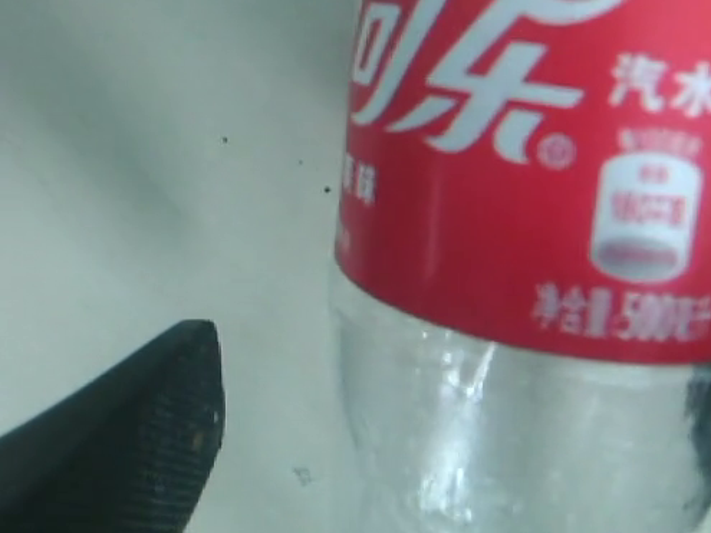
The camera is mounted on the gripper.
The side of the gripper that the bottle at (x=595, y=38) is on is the right.
